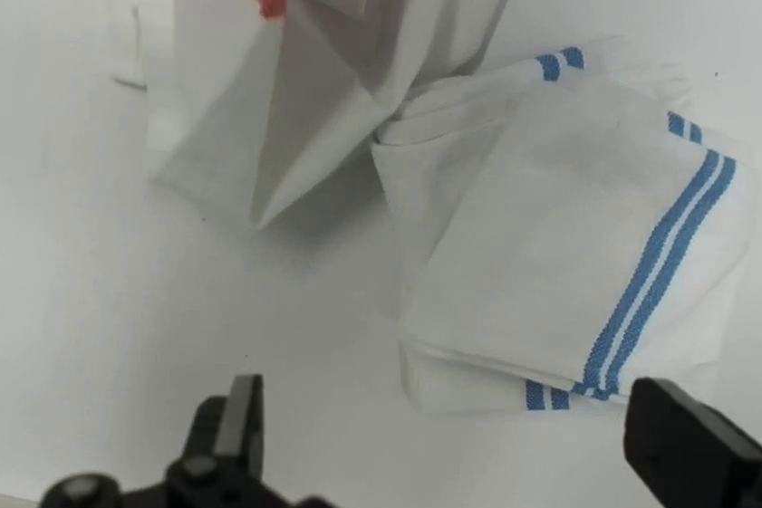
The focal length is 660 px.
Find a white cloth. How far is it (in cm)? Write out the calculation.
Position in the image: (527, 318)
Endpoints: (404, 254), (753, 205)
Size in the image = √((753 − 404)² + (254 − 205)²) = 352 px
Real size ≈ 18.6 cm
Depth = focal length × real size / size in the image = 660 × 18.6 / 352 = 34.9 cm
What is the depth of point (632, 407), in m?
0.160
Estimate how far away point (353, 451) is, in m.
0.473
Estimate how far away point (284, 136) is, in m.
0.310
